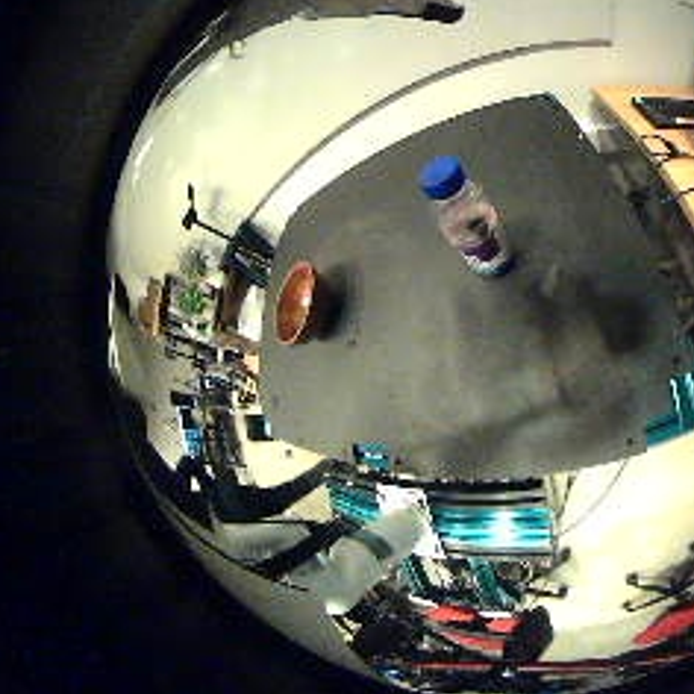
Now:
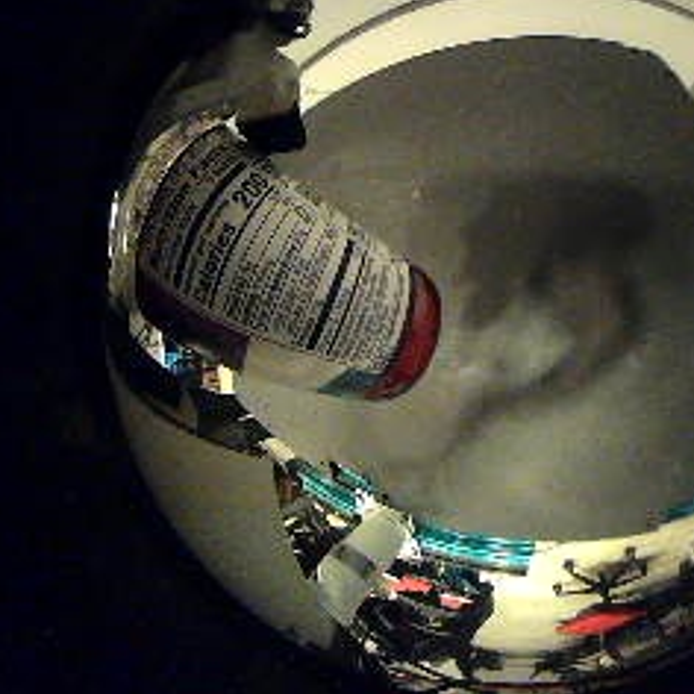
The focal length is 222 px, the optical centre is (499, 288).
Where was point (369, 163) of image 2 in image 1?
[366, 223]
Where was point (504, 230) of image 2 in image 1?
hidden
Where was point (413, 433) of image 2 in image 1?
[411, 382]
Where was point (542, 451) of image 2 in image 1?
[498, 367]
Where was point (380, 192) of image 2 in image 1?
[377, 239]
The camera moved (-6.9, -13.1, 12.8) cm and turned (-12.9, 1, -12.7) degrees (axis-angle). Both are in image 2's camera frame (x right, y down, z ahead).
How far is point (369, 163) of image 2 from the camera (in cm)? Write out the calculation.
Match in image 1: (366, 223)
Lens distortion: too large to triangulate
Depth ≈ 30.9 cm
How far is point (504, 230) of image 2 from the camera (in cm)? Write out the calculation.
Match in image 1: hidden, so can't triangulate
Depth ≈ 24.6 cm
